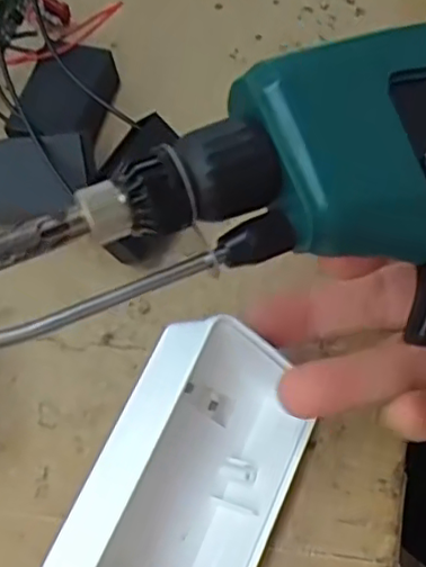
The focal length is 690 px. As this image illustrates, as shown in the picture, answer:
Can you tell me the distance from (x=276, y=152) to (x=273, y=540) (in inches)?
5.03

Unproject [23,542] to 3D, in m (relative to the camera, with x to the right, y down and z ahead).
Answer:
(-0.062, 0.086, 0.229)

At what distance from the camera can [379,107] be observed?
170 mm

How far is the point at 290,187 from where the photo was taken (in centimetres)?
16.6

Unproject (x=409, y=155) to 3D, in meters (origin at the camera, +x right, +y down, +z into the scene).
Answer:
(0.049, -0.031, 0.170)

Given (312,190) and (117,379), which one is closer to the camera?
(312,190)

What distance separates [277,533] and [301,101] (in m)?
0.136

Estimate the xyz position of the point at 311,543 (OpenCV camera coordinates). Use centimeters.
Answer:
(3.2, 8.5, 21.8)

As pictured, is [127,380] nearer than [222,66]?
Yes

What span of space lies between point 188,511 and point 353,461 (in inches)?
2.27

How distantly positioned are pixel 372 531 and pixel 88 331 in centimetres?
12.5

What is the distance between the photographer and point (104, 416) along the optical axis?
24.6 centimetres

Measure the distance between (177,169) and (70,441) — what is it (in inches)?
4.85

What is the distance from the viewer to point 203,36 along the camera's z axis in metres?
0.327

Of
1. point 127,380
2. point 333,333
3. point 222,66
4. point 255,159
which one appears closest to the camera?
point 255,159

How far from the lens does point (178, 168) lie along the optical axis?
0.160 meters

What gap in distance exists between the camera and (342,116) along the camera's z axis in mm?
168

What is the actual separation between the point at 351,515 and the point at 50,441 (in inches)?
4.20

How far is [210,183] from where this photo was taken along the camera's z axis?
0.162 m

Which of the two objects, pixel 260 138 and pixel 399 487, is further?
pixel 399 487

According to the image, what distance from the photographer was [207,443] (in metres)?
0.226

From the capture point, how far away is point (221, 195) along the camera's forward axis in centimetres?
16.4

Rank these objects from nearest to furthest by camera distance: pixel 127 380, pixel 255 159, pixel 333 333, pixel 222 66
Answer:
pixel 255 159, pixel 333 333, pixel 127 380, pixel 222 66
